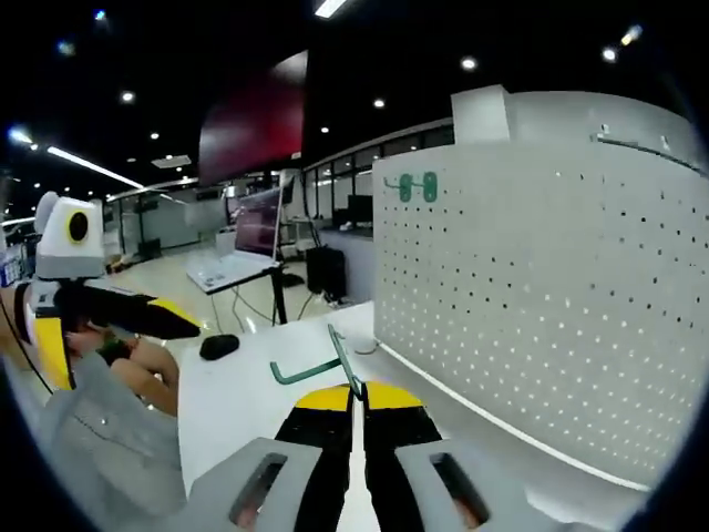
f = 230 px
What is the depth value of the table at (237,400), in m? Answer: 0.314 metres.
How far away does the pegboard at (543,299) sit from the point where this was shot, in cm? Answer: 19.6 centimetres.
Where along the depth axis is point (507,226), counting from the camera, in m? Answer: 0.222 metres.
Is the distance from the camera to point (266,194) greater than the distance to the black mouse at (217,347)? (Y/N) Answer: Y.
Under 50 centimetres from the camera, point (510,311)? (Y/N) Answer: Y.
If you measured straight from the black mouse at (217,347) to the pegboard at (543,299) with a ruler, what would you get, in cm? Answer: 57.1 centimetres.
